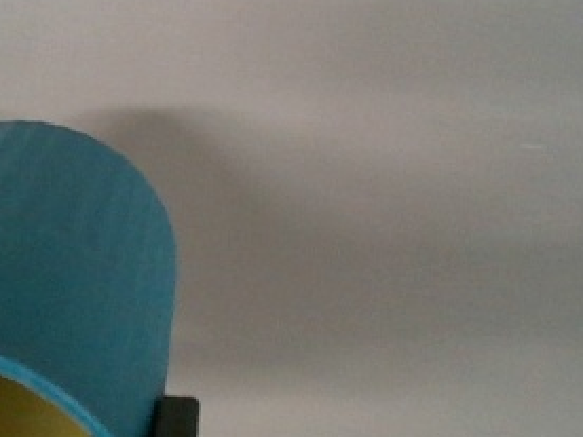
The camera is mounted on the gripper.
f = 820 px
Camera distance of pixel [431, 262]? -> 27.7 cm.
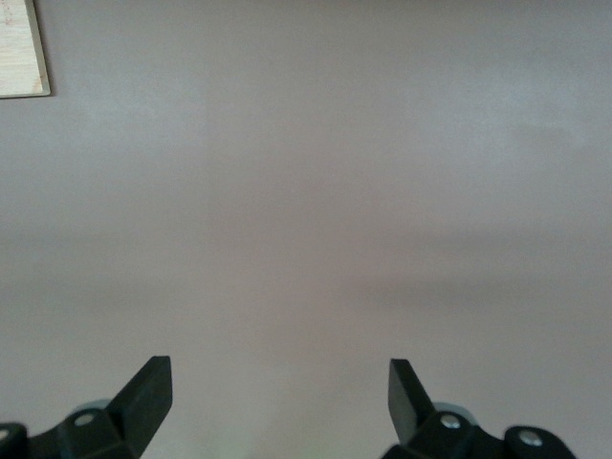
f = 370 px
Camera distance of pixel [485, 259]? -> 59.3 cm.
